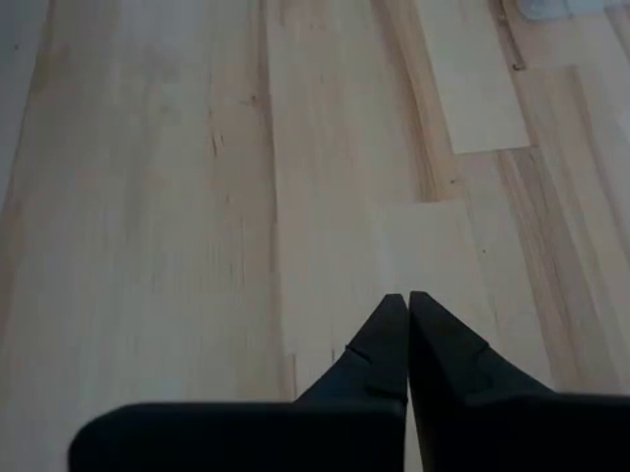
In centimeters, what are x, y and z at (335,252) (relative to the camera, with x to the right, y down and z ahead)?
(1.0, 0.8, 20.2)

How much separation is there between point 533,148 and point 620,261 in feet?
0.23

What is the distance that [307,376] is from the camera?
18.1cm

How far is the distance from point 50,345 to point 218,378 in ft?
0.26

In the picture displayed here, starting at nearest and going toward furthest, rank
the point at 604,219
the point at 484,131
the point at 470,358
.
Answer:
the point at 470,358
the point at 604,219
the point at 484,131

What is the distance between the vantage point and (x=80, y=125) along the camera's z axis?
0.809 ft

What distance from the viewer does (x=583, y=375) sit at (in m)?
0.17

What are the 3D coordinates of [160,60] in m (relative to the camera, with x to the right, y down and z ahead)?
(-0.091, -0.104, 0.261)

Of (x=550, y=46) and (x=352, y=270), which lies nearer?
(x=352, y=270)

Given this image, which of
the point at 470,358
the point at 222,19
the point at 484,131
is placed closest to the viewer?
the point at 470,358

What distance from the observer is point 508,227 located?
0.20 metres

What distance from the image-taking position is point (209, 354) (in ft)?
0.62

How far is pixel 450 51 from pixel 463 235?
11.7 centimetres

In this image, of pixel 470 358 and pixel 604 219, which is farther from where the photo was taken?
pixel 604 219

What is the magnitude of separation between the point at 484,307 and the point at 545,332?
0.03 m

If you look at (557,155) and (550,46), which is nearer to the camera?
(557,155)

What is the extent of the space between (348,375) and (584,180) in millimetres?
197

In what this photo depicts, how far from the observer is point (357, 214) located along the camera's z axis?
0.21 m

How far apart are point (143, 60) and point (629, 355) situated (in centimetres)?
29.7

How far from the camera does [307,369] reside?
18.2 cm

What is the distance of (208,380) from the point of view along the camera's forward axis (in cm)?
18.5

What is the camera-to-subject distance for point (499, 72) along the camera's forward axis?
0.23 metres

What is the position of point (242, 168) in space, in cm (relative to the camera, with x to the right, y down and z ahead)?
(-3.7, -3.5, 22.5)
